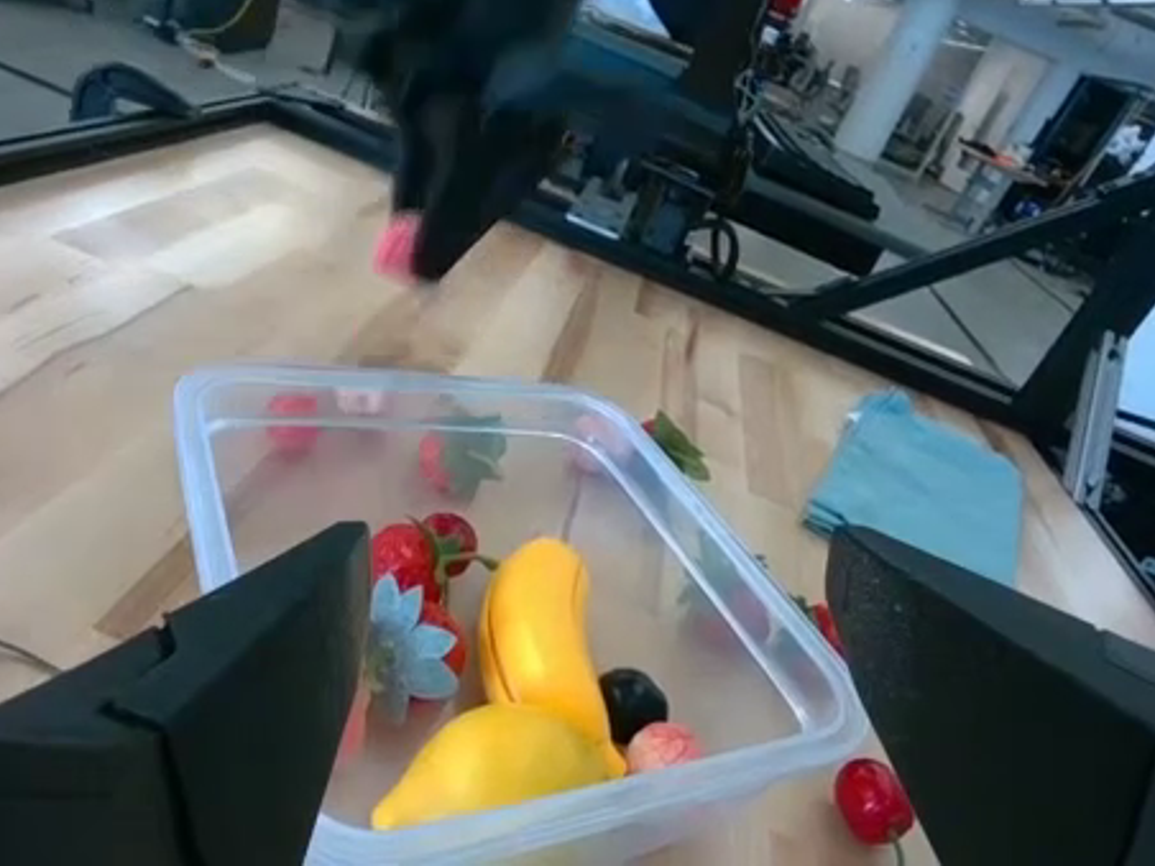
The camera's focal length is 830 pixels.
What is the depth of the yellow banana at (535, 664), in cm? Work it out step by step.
Physical span ≈ 3.3 cm
Opposite edges: (484, 674), (590, 654)
Span in the image = √((590 − 484)² + (674 − 654)²) = 108 px
Distance = focal length × physical span / span in the image = 830 × 3.3 / 108 = 25.4 cm
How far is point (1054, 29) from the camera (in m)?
3.454
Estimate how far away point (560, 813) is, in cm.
17.1
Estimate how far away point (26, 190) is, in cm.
49.0
